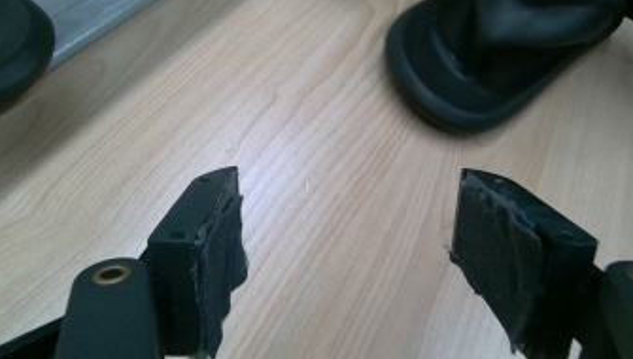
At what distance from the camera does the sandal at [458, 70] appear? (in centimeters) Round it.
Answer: 28 centimeters.
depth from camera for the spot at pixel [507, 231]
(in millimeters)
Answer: 85 millimeters.
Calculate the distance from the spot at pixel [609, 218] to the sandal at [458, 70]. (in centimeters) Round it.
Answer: 14 centimeters.
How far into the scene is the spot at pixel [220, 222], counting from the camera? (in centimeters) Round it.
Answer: 8 centimeters.
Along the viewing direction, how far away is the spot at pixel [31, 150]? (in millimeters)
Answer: 203 millimeters.
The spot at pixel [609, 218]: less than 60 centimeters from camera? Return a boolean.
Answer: True
